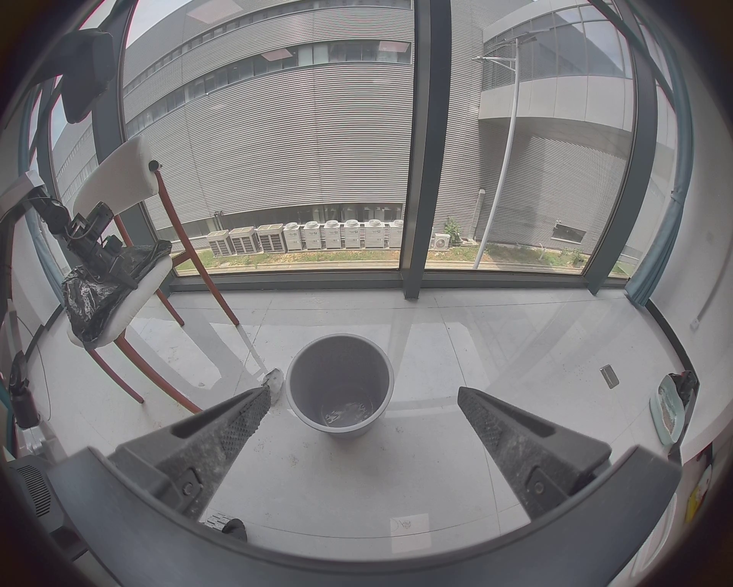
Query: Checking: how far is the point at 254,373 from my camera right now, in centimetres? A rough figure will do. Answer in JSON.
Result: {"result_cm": 62}
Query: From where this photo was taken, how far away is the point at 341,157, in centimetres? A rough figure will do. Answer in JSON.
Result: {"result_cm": 64}
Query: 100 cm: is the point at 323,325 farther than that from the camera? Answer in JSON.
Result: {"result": false}
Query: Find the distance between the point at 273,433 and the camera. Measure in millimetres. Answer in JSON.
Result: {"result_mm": 479}
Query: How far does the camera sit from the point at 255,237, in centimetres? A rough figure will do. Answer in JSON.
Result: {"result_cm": 84}
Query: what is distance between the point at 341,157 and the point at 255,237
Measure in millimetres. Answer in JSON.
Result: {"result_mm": 525}
